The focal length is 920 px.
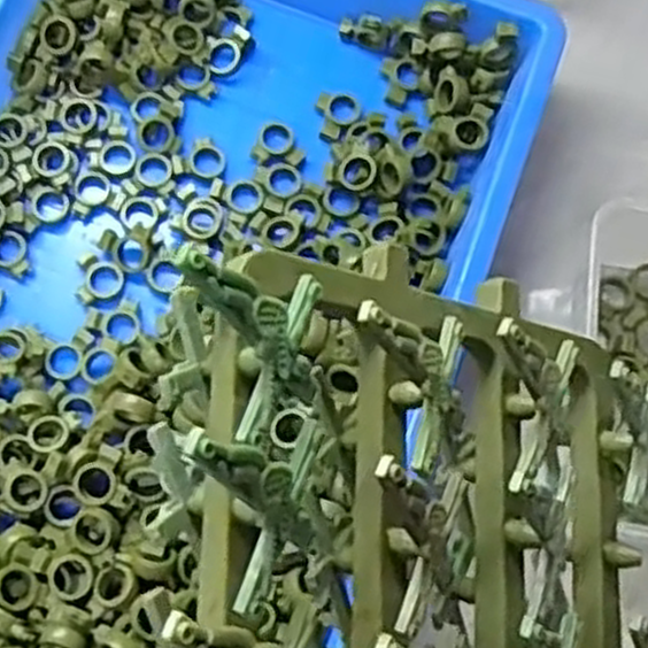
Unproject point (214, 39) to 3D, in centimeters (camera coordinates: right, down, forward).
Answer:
(-8.1, -20.7, 66.7)

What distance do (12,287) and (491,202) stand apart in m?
0.321

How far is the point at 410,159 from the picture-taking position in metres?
0.661

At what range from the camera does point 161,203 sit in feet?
2.083

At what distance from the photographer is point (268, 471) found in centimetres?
25.1

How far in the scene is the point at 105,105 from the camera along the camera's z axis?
64.4 centimetres

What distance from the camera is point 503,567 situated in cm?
35.5

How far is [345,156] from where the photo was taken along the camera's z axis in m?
0.665

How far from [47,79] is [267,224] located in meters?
0.187

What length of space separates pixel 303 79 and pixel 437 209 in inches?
5.49

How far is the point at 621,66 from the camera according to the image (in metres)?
0.745

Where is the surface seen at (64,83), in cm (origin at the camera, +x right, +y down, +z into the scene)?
(-18.5, -17.2, 63.7)

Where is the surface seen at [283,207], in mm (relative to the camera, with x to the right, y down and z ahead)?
(-30, -82, 651)

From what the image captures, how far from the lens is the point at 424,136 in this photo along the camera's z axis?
2.218 ft

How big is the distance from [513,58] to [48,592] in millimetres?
476

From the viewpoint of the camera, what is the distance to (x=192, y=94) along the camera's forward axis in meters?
0.664

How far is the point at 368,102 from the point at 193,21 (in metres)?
0.141
